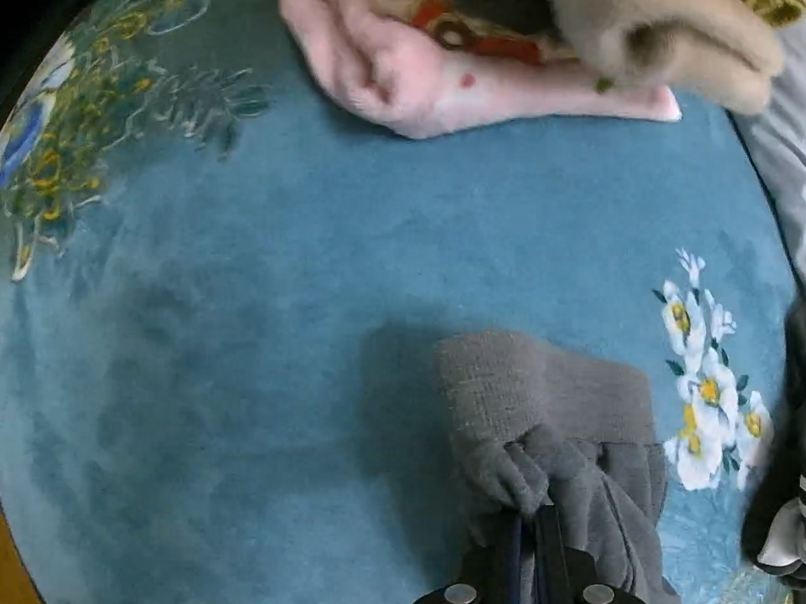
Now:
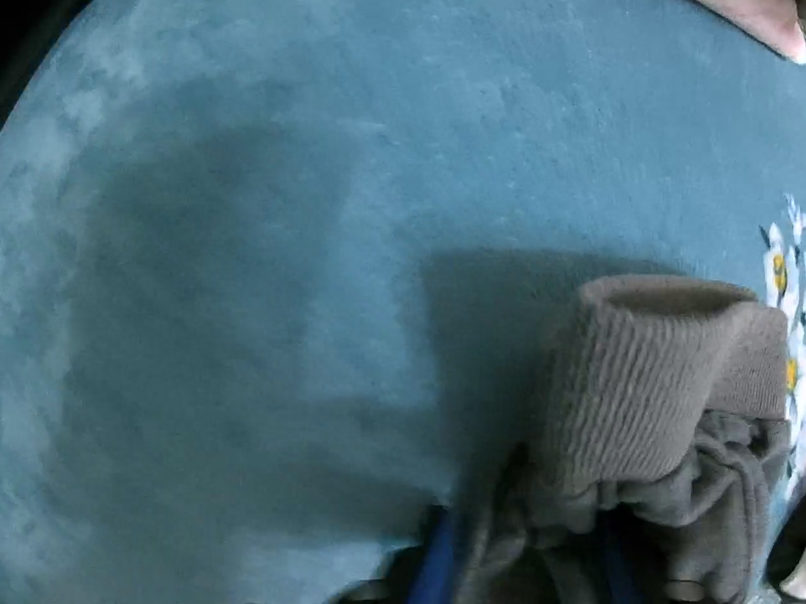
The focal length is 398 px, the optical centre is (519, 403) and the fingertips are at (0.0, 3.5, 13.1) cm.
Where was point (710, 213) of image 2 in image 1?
[602, 296]
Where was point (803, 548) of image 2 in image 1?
[769, 525]
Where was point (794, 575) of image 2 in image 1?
[765, 549]
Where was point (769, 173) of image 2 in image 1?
[657, 235]
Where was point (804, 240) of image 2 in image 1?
[702, 280]
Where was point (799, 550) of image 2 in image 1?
[765, 527]
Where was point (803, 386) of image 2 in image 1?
[729, 396]
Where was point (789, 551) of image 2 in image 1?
[758, 530]
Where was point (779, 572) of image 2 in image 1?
[754, 549]
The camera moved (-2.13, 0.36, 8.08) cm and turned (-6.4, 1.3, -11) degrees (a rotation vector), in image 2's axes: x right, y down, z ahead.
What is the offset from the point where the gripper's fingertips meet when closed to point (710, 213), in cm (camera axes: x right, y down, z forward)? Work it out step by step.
Same point in image 1: (602, 296)
Lens distortion: too large to triangulate
Depth ≈ 13.8 cm
Right of the camera ≈ 7.9 cm
Down from the camera ≈ -7.9 cm
From the fingertips = (right, down, depth) - fingertips = (7.9, -7.9, 13.8) - (0.0, 3.5, 13.1) = (7.9, -11.4, 0.7) cm
Would the fingertips close on that exact spot? no
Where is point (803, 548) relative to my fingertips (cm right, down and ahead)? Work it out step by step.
Same point in image 1: (769, 525)
Lens distortion: too large to triangulate
Depth ≈ 23.5 cm
Right of the camera ≈ 21.9 cm
Down from the camera ≈ 11.2 cm
From the fingertips = (right, down, depth) - fingertips = (21.9, 11.2, 23.5) - (0.0, 3.5, 13.1) = (21.9, 7.7, 10.4) cm
Would the fingertips close on that exact spot? no
